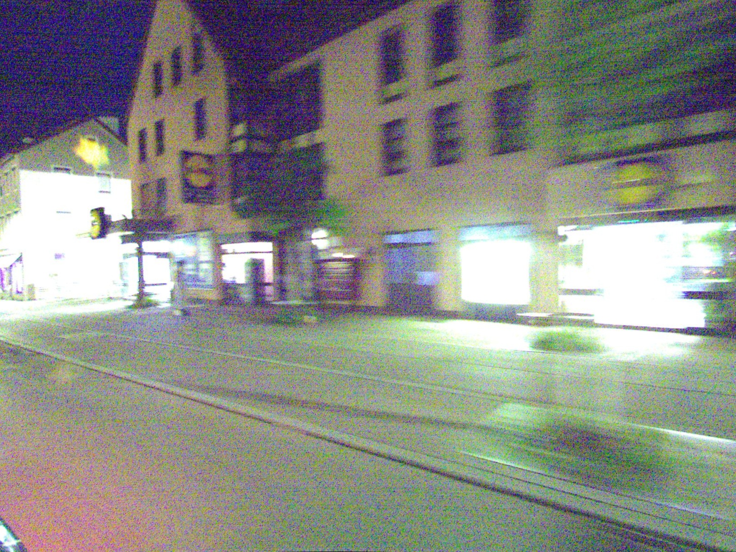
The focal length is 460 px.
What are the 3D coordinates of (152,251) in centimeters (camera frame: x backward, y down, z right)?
(-2105, -114, -1017)

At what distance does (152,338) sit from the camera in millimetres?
10423

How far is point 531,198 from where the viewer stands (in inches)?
454

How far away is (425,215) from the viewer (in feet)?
44.5

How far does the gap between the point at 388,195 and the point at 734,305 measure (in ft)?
28.6

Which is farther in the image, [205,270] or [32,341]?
[205,270]

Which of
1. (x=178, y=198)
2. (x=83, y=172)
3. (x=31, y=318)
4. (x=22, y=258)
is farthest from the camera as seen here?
(x=83, y=172)

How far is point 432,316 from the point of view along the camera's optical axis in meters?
13.0

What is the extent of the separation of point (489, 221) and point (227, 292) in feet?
38.4

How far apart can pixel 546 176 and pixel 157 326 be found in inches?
426

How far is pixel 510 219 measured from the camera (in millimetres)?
11987

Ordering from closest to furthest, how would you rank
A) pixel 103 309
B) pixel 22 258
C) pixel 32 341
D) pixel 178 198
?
pixel 32 341 → pixel 103 309 → pixel 178 198 → pixel 22 258

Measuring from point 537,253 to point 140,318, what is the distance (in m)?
12.2

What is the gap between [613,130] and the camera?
13.3 feet

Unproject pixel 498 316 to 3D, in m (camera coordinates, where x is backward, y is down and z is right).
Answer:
(-12.26, 1.04, 3.40)

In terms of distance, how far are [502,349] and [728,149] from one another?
18.6 ft

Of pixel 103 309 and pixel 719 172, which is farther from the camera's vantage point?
pixel 103 309

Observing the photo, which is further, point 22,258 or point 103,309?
point 22,258

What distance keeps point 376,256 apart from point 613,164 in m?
7.11

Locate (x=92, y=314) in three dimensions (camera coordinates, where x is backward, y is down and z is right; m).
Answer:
(-16.95, 1.43, -10.55)

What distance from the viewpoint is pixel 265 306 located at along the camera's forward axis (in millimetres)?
17585

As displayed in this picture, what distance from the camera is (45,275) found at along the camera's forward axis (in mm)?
28986

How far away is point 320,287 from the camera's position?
52.1ft
